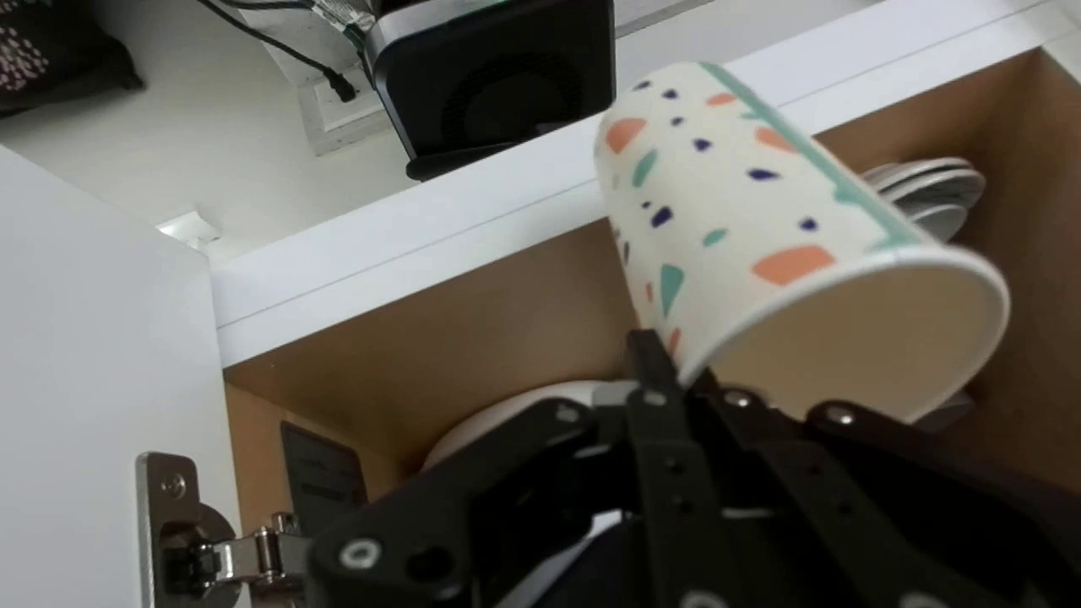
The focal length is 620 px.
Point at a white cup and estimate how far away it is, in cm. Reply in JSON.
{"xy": [726, 190], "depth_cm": 15.6}
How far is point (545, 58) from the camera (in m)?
0.431
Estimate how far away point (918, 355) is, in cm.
17.7
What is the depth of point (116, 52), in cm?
81.6
